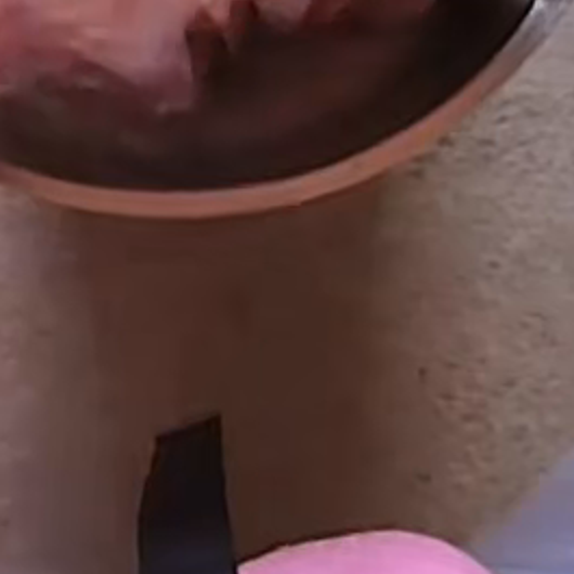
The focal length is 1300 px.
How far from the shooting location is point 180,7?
0.453 metres

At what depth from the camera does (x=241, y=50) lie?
603 millimetres

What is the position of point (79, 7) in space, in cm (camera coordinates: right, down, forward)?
(-6.7, -9.1, 41.5)

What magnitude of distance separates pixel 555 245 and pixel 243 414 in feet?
0.679

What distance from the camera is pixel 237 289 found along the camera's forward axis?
759 millimetres

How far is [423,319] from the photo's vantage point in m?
0.769

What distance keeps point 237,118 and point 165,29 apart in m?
0.164

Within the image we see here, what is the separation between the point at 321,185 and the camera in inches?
19.76

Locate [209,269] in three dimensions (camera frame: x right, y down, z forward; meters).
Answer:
(-0.046, -0.010, 0.759)

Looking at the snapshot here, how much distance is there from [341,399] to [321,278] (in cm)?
7.1

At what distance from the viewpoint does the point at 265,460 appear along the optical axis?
0.760m

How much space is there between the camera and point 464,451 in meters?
0.774

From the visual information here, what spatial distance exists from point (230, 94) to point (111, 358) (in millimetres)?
217

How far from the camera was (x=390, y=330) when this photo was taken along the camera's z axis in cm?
76.7

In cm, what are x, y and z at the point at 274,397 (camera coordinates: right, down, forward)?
(-0.8, 6.3, 76.1)

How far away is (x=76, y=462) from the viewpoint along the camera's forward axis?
30.16 inches
